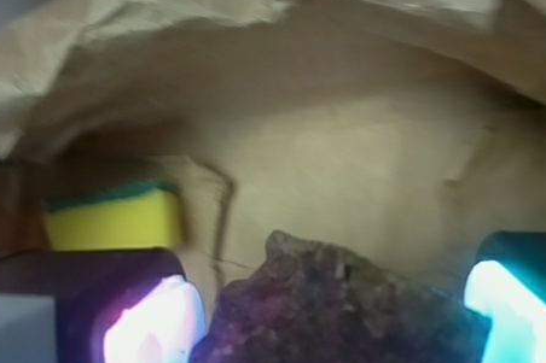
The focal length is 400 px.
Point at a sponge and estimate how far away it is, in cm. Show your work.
Pixel: (133, 215)
Edges: (46, 218), (179, 214)
Span in the image = √((179 - 46)² + (218 - 214)²) = 133 px
True span ≈ 5.6 cm
Distance from the camera = focal length × true span / span in the image = 400 × 5.6 / 133 = 16.8 cm
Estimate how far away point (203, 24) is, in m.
0.102
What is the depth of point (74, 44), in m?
0.095
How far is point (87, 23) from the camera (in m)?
0.095
